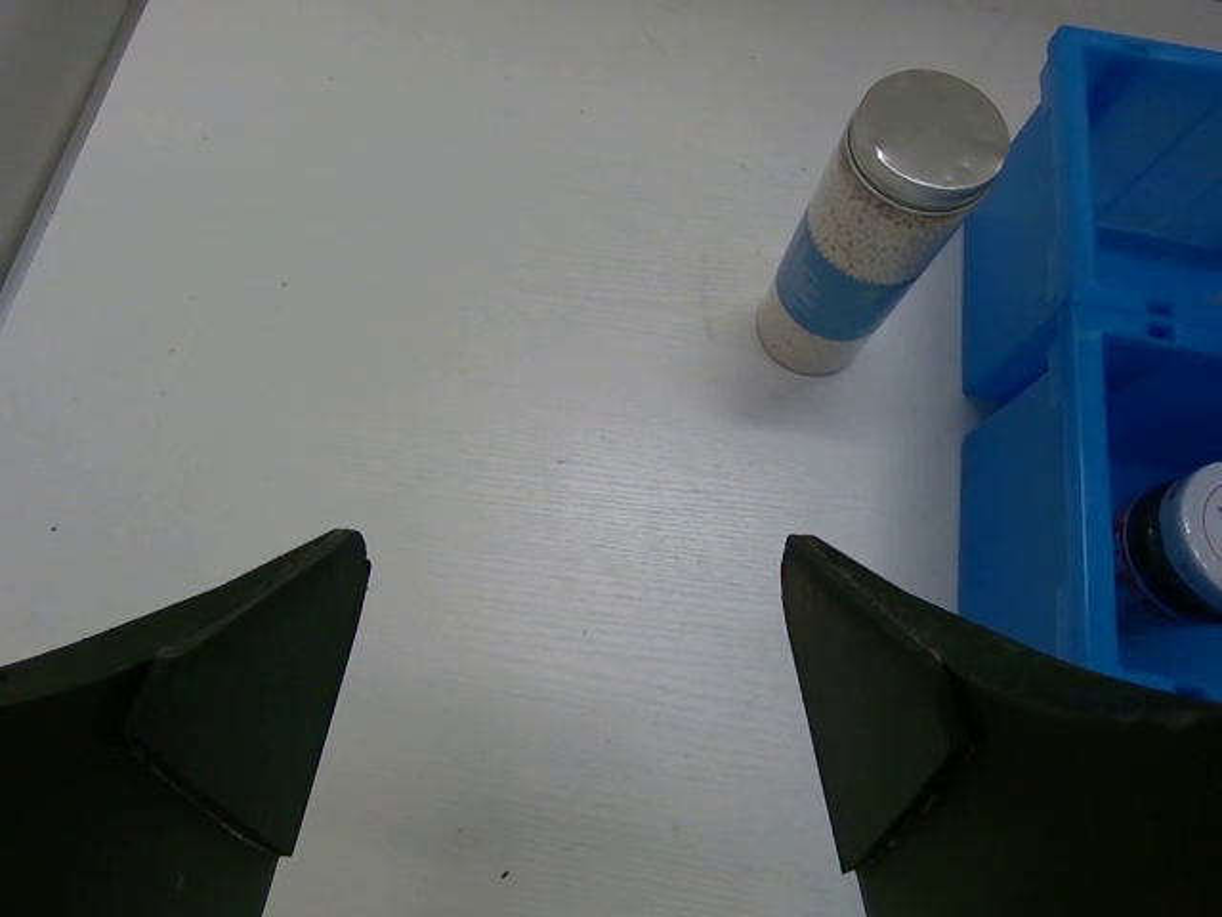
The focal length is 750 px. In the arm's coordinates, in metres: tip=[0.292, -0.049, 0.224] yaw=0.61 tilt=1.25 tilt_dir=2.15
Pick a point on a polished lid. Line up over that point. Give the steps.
Polished lid: pixel (927, 134)
Spot straight below the gripper: (548, 666)
Offset right in the picture ~ 0.129 m
Offset up in the picture ~ 0.173 m
Picture right, in the arm's axes = (cos(yaw), sin(yaw)) = (cos(0.61), sin(0.61)) = (0.820, 0.573)
Picture up, in the arm's axes = (-sin(yaw), cos(yaw)) = (-0.573, 0.820)
Move = offset right * picture right + offset up * picture up = 0.129 * (0.820, 0.573) + 0.173 * (-0.573, 0.820) = (0.007, 0.216) m
New position = tip + move = (0.292, -0.049) + (0.007, 0.216) = (0.299, 0.167) m
Length of the move = sqrt(0.007**2 + 0.216**2) = 0.216 m
Lined up before the move (within 0.02 m)? 0.216 >= 0.02, so no
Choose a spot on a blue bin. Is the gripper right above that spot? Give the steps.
Blue bin: pixel (1089, 205)
Spot straight below the gripper: (548, 666)
Offset right in the picture ~ 0.221 m
Offset up in the picture ~ 0.179 m
Picture right, in the arm's axes = (cos(yaw), sin(yaw)) = (cos(0.61), sin(0.61)) = (0.820, 0.573)
Picture up, in the arm's axes = (-sin(yaw), cos(yaw)) = (-0.573, 0.820)
Move = offset right * picture right + offset up * picture up = 0.221 * (0.820, 0.573) + 0.179 * (-0.573, 0.820) = (0.079, 0.273) m
New position = tip + move = (0.292, -0.049) + (0.079, 0.273) = (0.371, 0.224) m
Length of the move = sqrt(0.079**2 + 0.273**2) = 0.284 m
Lined up (within 0.02 m)? 0.284 >= 0.02, so no
